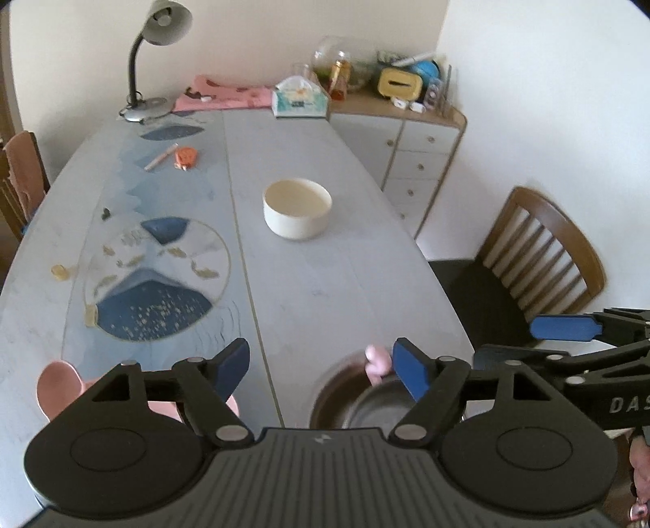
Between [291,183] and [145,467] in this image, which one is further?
[291,183]

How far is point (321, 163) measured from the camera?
26.63 inches

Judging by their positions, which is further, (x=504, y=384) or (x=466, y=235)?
(x=466, y=235)

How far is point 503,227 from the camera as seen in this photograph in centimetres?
91.5

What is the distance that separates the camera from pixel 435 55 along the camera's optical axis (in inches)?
40.76

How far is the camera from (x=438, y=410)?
0.067 m

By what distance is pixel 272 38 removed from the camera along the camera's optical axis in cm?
89.2

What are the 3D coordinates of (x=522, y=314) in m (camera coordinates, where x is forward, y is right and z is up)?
(0.882, 0.698, -0.154)

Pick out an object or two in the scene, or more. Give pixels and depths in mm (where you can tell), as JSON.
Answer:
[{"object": "cream bowl", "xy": [297, 213]}, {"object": "grey desk lamp", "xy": [133, 68], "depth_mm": 659}, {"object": "white drawer cabinet", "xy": [410, 150], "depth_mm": 1093}, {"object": "pink dish", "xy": [57, 386]}, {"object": "dark brown bowl", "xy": [345, 400], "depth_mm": 293}, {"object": "pink spoon", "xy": [376, 362], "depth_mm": 286}]

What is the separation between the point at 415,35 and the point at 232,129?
3.116ft

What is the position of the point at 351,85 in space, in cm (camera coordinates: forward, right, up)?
(102.5, 11.7, 71.9)

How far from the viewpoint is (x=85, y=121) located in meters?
0.840

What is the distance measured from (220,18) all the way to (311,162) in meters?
0.749

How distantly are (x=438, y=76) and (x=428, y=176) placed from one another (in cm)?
46.8

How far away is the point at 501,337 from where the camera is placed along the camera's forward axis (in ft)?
2.639

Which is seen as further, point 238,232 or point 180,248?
point 238,232

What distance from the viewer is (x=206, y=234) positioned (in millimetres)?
475

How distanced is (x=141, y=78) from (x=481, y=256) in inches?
57.77
